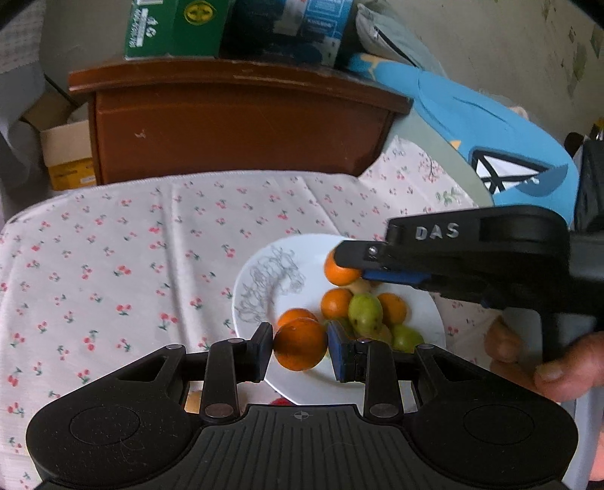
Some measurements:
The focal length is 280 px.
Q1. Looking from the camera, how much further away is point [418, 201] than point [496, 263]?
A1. roughly 11.8 inches

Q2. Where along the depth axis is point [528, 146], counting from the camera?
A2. roughly 9.1 inches

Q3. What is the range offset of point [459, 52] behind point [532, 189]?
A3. roughly 17.2 inches

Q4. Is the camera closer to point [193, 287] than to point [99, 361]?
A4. nope

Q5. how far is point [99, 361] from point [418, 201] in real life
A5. roughly 16.9 inches

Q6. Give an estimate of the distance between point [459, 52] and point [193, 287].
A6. roughly 43.1 inches

